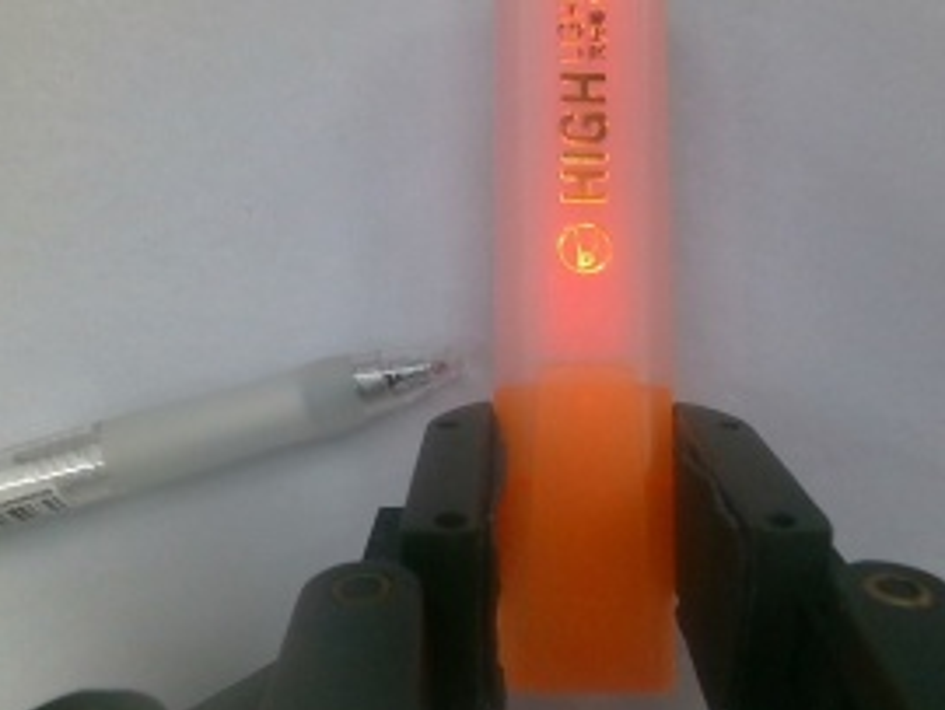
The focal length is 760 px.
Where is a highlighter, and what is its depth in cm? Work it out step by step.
Location: (582, 522)
Opposite edges: (494, 347), (669, 345)
Size in pixels = √((669 − 494)² + (347 − 345)²) = 175 px
True size ≈ 2.0 cm
Depth = focal length × true size / size in pixels = 760 × 2.0 / 175 = 8.7 cm
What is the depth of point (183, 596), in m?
0.121
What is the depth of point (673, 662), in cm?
8.5
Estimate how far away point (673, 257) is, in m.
0.125
